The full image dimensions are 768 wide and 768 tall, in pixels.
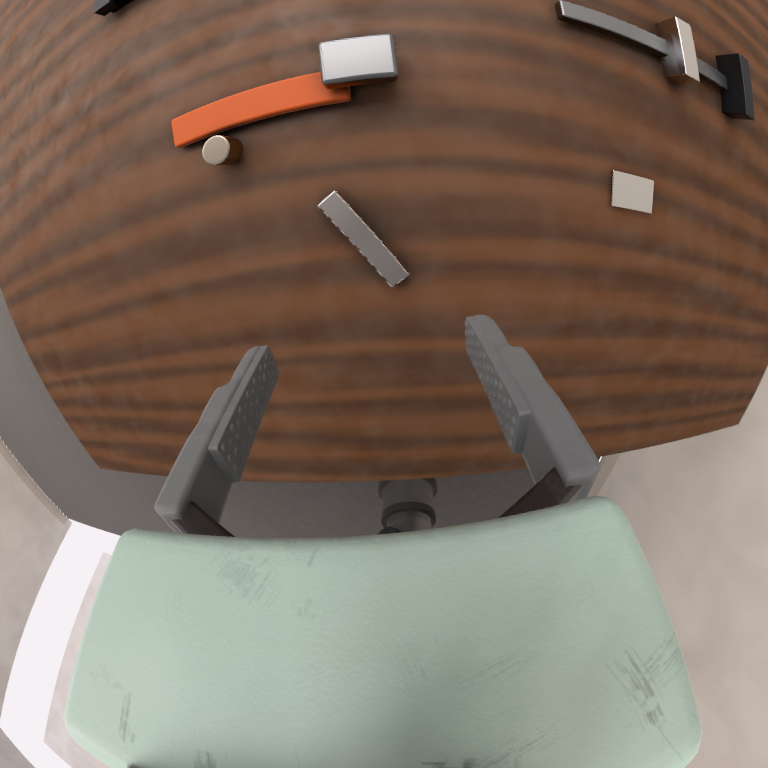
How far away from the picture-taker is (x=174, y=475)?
74 millimetres

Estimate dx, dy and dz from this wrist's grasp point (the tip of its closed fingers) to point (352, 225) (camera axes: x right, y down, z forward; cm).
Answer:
(-1.9, -11.2, 11.0)

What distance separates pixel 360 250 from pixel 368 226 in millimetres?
21

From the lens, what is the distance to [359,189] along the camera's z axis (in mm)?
240

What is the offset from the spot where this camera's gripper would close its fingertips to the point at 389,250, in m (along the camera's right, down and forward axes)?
(0.011, -0.095, 0.123)

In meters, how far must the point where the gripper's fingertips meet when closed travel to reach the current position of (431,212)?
0.180

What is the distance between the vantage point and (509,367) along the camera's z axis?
0.305 feet

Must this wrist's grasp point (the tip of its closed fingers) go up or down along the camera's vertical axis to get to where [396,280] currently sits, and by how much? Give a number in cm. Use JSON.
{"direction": "up", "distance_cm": 7.3}

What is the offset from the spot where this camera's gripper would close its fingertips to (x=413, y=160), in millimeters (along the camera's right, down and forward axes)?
(31, -166, 90)

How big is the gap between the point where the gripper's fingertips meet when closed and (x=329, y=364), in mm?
213

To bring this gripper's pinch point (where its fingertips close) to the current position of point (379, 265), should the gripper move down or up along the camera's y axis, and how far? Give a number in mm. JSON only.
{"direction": "up", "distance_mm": 84}

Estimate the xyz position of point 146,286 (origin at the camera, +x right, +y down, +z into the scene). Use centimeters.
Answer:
(-25.9, -10.6, 28.3)

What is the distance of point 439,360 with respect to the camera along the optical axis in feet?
1.101

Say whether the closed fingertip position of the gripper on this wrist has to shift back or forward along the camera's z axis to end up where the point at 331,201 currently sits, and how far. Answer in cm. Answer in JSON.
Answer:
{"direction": "forward", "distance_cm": 9.8}

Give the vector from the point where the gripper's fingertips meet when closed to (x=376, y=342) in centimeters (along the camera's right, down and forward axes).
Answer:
(-0.1, -2.6, 19.1)

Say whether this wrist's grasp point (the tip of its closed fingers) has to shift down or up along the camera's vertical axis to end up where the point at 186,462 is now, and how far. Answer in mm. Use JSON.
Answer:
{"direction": "down", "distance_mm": 37}

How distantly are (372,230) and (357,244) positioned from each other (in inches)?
0.67

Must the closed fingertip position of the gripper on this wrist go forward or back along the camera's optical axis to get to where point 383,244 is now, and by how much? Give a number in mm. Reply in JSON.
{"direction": "forward", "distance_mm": 120}

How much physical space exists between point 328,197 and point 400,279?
92mm

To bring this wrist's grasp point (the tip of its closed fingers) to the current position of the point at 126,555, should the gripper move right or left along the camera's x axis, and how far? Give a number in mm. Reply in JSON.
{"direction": "left", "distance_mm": 37}
